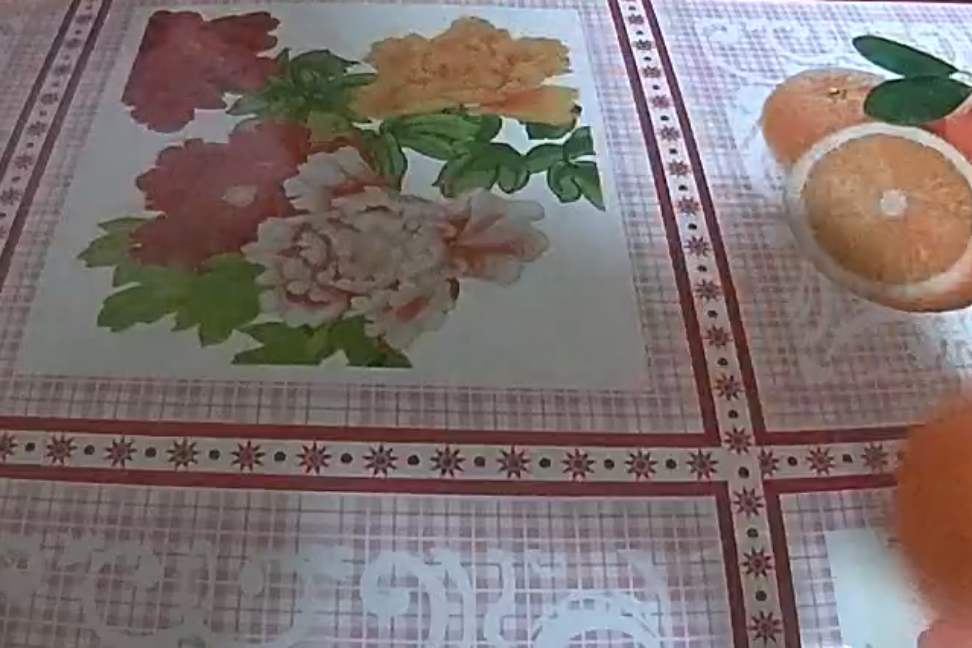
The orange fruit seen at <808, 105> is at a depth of 16 cm.
